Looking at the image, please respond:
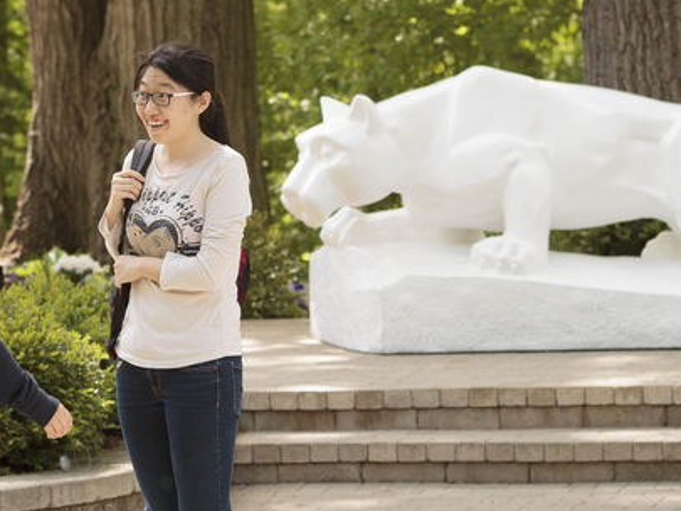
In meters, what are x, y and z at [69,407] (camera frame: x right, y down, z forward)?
(-1.22, 0.68, 15.80)

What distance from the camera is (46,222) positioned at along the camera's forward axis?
29.7 meters

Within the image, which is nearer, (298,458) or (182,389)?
(182,389)

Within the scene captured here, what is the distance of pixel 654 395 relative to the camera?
18327 millimetres

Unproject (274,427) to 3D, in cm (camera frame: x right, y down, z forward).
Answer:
(-36, 93, 1906)

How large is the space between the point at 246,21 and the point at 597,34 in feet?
10.1

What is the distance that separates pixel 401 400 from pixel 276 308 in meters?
8.10

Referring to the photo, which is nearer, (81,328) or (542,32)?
(81,328)

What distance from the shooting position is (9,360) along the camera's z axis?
895 cm

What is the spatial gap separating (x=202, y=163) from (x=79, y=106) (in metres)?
20.1

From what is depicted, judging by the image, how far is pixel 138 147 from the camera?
1007 centimetres

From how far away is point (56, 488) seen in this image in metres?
15.1

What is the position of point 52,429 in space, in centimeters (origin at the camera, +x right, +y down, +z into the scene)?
(-74, 45, 904)

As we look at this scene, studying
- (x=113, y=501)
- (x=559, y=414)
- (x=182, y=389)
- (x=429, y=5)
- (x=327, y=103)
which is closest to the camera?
(x=182, y=389)

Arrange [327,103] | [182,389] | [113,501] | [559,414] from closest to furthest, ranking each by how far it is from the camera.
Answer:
[182,389]
[113,501]
[559,414]
[327,103]

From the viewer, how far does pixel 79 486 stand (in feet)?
50.1

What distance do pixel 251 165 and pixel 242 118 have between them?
0.39 metres

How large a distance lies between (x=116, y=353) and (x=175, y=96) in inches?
29.3

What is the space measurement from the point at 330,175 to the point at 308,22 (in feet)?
71.0

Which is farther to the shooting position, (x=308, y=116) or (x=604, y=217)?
(x=308, y=116)

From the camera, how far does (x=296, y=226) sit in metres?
44.0

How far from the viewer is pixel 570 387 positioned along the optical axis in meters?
18.5

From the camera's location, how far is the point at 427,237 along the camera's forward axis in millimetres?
23081
